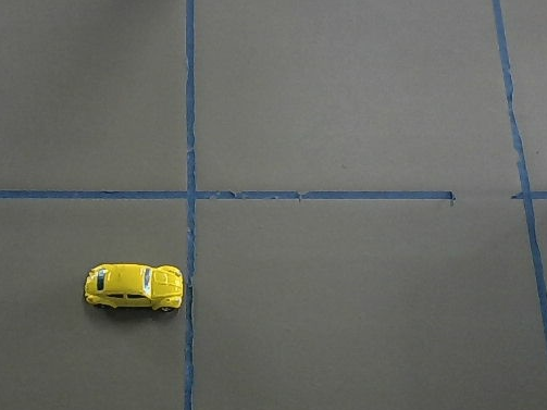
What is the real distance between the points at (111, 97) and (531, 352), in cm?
57.6
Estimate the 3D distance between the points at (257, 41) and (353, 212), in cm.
26.6
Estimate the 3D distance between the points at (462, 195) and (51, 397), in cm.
52.8
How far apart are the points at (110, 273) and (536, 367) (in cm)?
47.4
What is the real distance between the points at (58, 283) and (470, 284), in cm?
46.7
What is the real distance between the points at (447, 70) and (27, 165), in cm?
54.0
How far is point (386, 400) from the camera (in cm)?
81.5
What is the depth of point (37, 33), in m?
0.983
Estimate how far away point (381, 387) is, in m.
0.819
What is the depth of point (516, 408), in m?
0.814
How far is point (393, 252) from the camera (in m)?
0.876
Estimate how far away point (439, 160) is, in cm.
91.9
